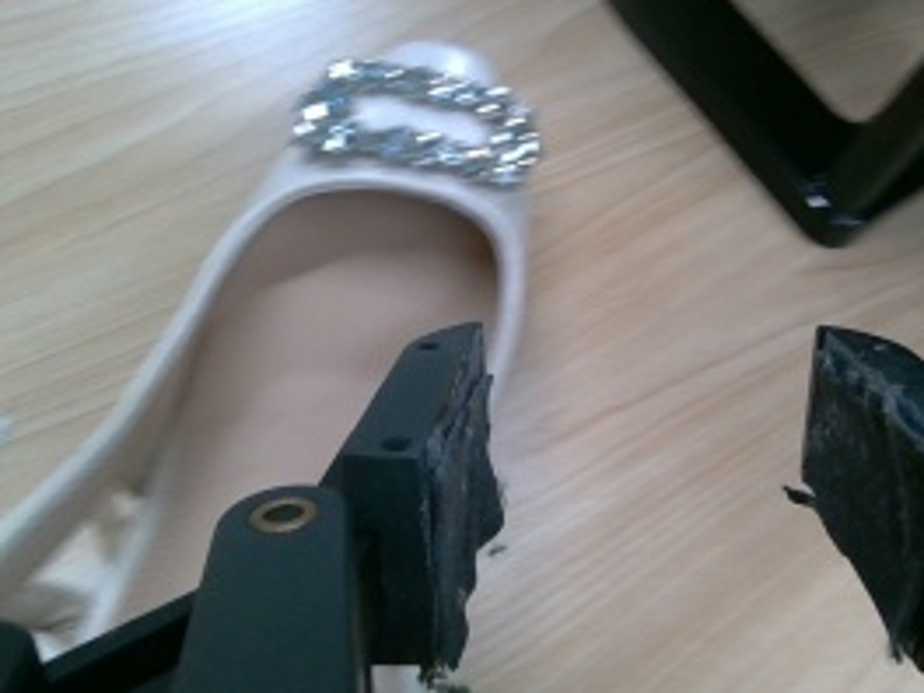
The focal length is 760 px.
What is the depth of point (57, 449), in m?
0.17
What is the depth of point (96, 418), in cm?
17.8
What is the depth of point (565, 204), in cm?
23.5
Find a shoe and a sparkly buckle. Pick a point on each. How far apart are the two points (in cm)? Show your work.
Shoe: pixel (369, 253), depth ≈ 19.6 cm
Sparkly buckle: pixel (495, 162), depth ≈ 18.1 cm
Gap in the image plane ≈ 3.9 cm
Depth gap = 19.6 − 18.1 = 1.5 cm
Total distance = √(gap in the image plane² + depth gap²) = √(3.9² + 1.5²) = 4.2 cm
